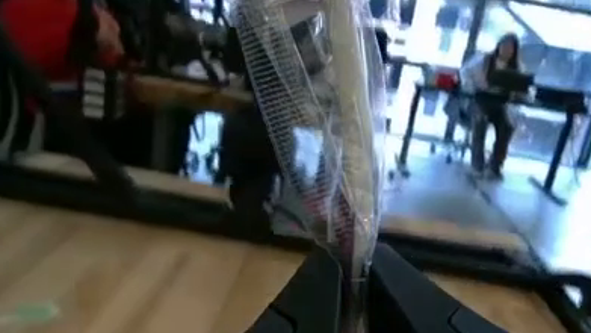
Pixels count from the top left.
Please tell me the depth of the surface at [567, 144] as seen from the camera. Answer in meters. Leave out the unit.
4.02

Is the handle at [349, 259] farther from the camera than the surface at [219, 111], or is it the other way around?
surface at [219, 111]

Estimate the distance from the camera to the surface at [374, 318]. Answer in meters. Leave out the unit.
0.08

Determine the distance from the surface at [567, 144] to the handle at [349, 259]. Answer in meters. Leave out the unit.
4.54

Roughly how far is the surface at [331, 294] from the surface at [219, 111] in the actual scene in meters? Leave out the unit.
1.50

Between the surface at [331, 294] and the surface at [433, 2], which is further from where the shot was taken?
surface at [433, 2]

